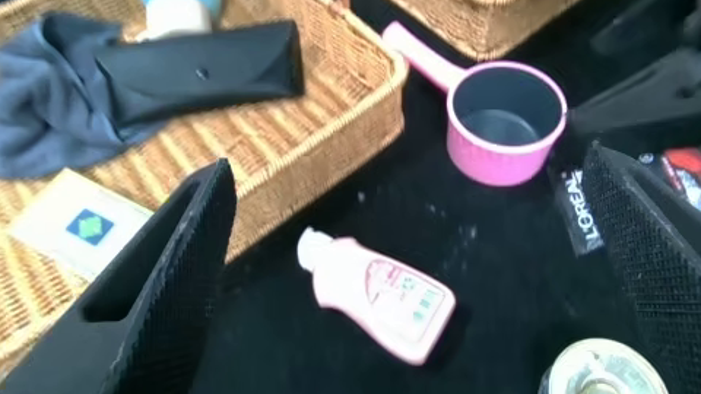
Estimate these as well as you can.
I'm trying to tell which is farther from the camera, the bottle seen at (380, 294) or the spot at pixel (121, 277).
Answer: the bottle seen at (380, 294)
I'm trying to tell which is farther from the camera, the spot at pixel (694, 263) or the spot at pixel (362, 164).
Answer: the spot at pixel (362, 164)
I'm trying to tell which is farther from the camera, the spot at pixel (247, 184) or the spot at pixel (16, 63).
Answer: the spot at pixel (16, 63)
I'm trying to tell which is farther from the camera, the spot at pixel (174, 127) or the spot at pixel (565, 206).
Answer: the spot at pixel (174, 127)
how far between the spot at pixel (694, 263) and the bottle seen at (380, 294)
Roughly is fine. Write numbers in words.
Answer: twenty-four centimetres
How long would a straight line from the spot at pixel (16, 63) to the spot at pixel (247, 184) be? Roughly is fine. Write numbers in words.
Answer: twenty-six centimetres
